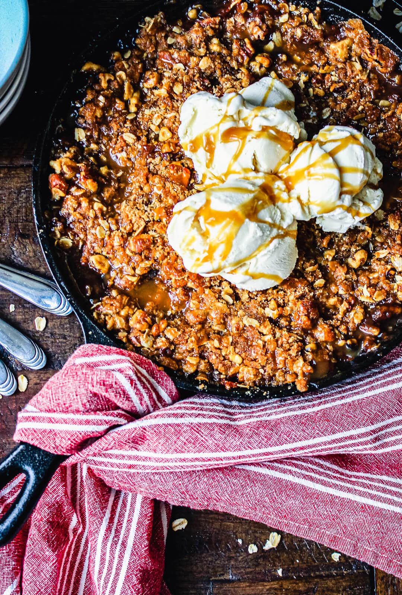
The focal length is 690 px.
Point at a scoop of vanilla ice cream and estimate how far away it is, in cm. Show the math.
Position in the image: (236, 233)
Edges: (168, 225), (294, 240)
Size in the image = sqrt((294 - 168)^2 + (240 - 225)^2) = 127 px
Actual size ≈ 7.8 cm
Depth = focal length * actual size / size in the image = 690 * 7.8 / 127 = 42.4 cm
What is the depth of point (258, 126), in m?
0.42
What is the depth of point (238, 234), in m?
0.42
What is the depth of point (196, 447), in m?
0.46
